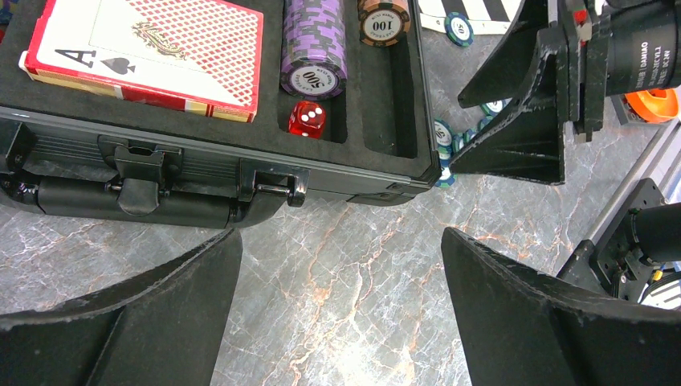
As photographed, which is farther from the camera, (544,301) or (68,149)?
(68,149)

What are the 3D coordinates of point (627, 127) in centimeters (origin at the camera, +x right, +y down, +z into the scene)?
(40.0, -9.5, 48.9)

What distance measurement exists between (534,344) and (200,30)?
0.188 meters

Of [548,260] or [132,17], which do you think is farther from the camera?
[548,260]

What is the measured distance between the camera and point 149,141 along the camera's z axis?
15.3 cm

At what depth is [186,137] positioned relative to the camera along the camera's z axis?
6.33 inches

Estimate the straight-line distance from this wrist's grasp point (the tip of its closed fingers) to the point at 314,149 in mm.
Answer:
58

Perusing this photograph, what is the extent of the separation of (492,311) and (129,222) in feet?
0.637

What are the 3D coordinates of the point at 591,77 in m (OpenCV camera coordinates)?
(0.146, -0.069, 0.204)

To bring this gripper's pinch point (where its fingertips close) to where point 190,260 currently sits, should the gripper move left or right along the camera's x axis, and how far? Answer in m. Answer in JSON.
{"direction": "left", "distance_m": 0.045}

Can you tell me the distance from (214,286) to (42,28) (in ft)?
0.421

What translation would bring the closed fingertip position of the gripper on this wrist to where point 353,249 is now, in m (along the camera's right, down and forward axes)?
(0.008, 0.022, 0.105)

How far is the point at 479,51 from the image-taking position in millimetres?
385

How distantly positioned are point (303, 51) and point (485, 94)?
0.650 ft

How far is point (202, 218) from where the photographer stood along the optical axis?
0.195 metres

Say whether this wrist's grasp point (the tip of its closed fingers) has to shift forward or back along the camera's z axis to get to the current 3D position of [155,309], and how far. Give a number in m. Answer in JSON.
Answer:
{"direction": "back", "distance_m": 0.068}

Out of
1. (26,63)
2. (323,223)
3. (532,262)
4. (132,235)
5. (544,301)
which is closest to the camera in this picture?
(544,301)

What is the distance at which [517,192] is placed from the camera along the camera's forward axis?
1.145ft

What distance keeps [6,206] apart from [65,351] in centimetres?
17.8

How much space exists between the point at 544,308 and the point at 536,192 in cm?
33.0

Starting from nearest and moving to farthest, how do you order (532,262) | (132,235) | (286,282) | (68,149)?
1. (68,149)
2. (132,235)
3. (286,282)
4. (532,262)

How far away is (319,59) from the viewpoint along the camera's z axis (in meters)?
0.187

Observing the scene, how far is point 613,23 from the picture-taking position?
0.201 m

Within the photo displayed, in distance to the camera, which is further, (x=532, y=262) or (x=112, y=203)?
(x=532, y=262)

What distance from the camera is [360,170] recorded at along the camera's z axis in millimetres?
196

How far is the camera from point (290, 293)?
0.227 metres

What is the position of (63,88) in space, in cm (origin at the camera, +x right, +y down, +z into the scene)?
(-11.8, -4.4, 14.4)
